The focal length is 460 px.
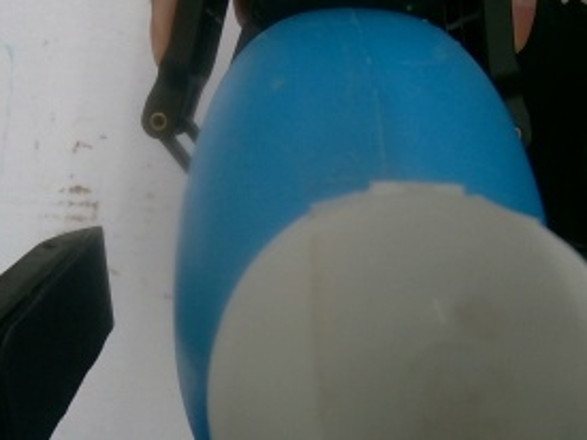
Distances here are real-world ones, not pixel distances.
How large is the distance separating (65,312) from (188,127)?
57mm

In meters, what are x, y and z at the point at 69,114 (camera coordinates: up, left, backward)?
(0.080, 0.170, -0.337)

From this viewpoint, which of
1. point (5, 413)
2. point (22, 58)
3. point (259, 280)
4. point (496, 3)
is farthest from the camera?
point (22, 58)

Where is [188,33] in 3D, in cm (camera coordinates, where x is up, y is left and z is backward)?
(4.3, 2.4, -10.5)

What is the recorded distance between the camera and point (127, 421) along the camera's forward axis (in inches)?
13.34

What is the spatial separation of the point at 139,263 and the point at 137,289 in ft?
0.064

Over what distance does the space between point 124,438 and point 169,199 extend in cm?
18.4

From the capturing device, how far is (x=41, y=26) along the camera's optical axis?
337 millimetres

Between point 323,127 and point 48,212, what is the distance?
33.7 cm

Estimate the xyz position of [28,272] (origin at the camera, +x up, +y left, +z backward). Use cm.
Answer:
(-1.1, 5.3, -8.8)

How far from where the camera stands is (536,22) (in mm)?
457

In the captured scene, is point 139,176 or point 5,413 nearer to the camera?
point 5,413

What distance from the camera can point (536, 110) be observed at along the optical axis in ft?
1.433

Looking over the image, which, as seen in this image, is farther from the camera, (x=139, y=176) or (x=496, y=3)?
(x=139, y=176)

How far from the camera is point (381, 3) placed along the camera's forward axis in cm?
9.0

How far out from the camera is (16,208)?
0.334m

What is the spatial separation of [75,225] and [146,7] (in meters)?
0.174

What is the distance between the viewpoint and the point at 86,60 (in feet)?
1.111

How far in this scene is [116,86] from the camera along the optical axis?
34.0 centimetres

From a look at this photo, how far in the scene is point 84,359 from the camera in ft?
0.329

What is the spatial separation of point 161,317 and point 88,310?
252mm

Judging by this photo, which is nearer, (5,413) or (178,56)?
(5,413)

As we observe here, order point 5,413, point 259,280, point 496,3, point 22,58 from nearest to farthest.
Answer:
point 259,280, point 5,413, point 496,3, point 22,58
